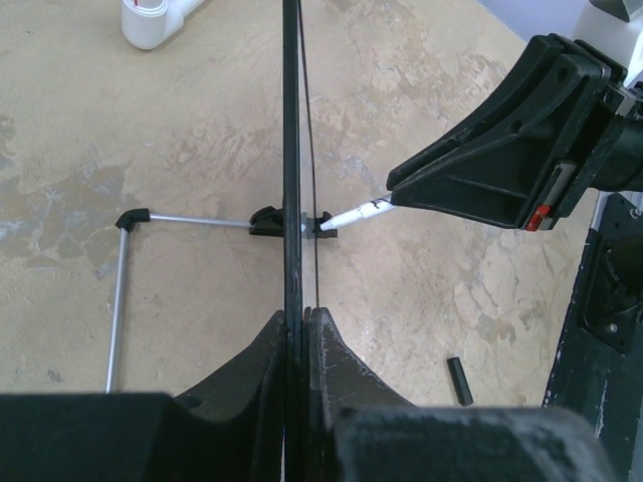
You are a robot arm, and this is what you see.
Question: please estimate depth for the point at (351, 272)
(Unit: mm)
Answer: That's 381 mm.

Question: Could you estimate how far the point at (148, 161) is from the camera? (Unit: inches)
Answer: 13.7 in from the camera.

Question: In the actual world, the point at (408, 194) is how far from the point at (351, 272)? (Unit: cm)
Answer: Just about 13.3 cm.

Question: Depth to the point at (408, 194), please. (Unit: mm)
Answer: Around 263 mm.

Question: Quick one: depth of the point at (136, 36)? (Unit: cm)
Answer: I'd estimate 35.4 cm.

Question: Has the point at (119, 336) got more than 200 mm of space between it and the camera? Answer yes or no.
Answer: yes

